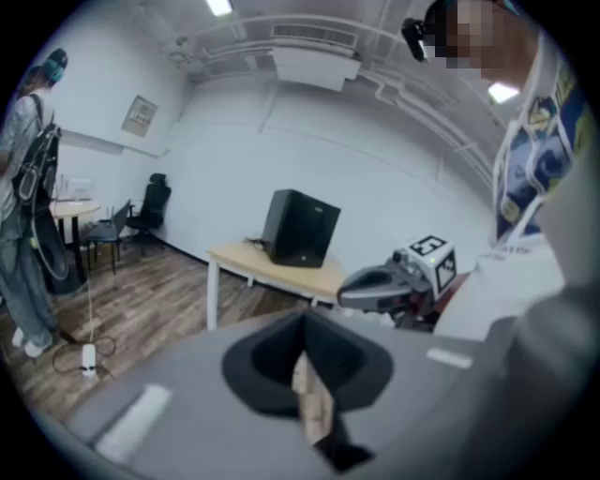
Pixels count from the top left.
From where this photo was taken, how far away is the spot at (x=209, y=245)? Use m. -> 1.80 m
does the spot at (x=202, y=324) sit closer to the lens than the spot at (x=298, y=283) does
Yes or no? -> no
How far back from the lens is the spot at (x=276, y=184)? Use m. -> 1.64 m
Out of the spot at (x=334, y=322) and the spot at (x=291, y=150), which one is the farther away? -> the spot at (x=291, y=150)
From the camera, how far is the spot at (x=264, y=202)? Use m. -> 1.68 m
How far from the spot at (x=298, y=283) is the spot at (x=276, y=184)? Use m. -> 1.30 m
